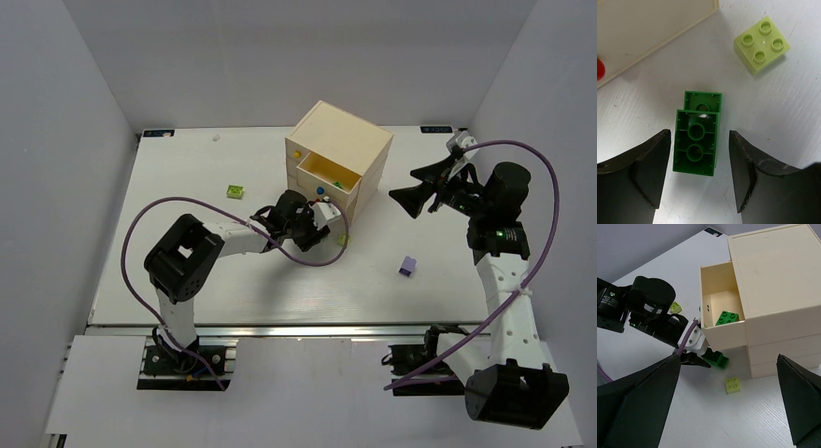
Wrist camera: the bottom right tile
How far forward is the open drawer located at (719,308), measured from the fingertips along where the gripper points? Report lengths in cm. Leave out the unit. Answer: 20.5
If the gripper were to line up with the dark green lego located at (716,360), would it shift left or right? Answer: left
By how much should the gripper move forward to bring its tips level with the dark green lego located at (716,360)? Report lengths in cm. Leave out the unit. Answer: 16.7
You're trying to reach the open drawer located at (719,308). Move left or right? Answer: left
